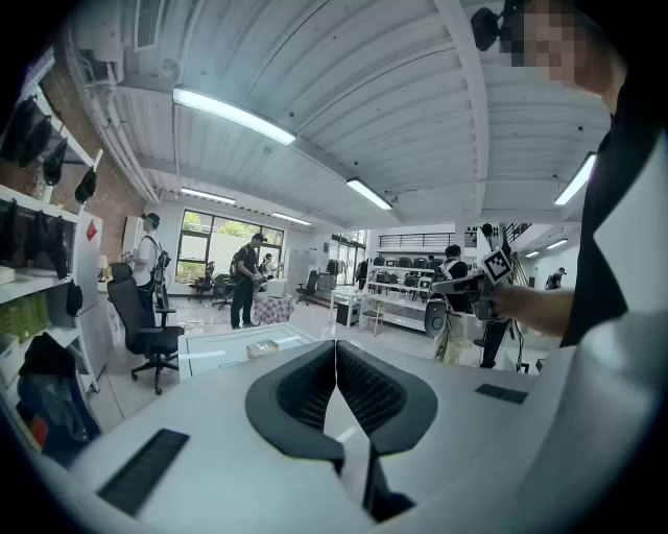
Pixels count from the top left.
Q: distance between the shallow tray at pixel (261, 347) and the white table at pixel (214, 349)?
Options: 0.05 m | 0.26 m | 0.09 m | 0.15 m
0.26 m

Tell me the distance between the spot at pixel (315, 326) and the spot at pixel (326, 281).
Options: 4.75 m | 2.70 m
2.70 m

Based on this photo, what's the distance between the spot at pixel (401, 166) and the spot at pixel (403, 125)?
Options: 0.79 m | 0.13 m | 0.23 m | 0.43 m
0.79 m

